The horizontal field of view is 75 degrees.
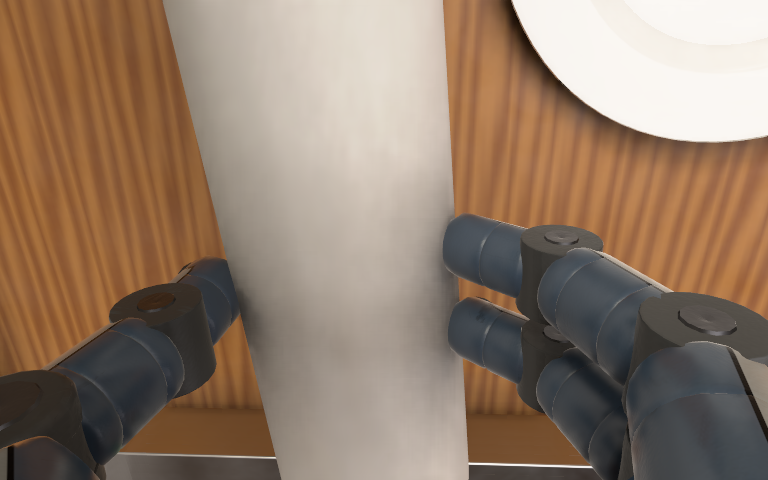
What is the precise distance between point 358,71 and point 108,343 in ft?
0.22

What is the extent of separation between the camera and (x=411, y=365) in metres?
0.12

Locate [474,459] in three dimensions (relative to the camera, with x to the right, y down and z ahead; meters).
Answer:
(0.064, 0.156, 0.354)

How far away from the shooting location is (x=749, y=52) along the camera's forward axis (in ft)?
0.89

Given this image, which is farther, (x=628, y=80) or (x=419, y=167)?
(x=628, y=80)

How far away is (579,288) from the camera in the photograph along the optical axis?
88 mm

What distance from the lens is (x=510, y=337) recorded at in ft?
0.37

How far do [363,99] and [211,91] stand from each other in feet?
0.10

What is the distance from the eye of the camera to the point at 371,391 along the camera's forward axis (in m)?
0.11

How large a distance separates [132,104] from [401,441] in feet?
0.94

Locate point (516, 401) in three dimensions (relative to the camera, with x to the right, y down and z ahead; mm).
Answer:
(104, 126, 389)

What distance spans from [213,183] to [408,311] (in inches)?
2.00

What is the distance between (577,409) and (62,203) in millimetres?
368

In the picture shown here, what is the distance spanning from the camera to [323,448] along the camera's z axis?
121mm

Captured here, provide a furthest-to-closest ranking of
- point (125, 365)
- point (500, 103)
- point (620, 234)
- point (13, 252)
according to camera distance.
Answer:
point (13, 252), point (620, 234), point (500, 103), point (125, 365)

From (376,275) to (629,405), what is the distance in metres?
0.05

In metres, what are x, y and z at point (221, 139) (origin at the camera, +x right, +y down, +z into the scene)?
(-0.032, -0.020, 0.097)

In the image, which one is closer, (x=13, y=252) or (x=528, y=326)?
(x=528, y=326)

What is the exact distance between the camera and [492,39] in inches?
11.27

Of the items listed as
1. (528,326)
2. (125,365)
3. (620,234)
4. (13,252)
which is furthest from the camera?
(13,252)

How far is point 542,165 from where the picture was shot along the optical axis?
0.31 m

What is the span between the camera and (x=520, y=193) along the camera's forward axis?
1.056 feet
